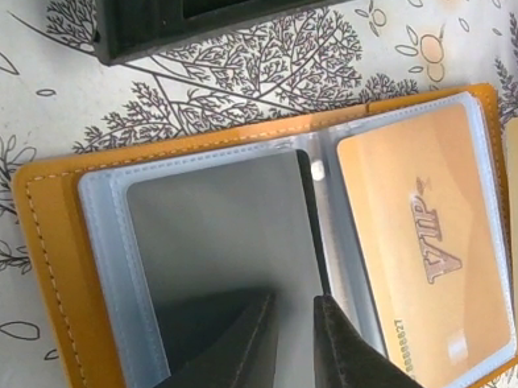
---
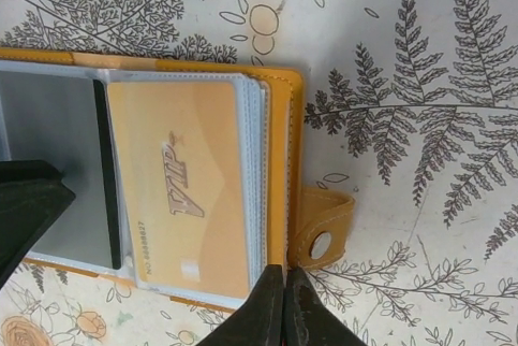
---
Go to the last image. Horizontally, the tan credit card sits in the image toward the left.
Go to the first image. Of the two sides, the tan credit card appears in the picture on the right.
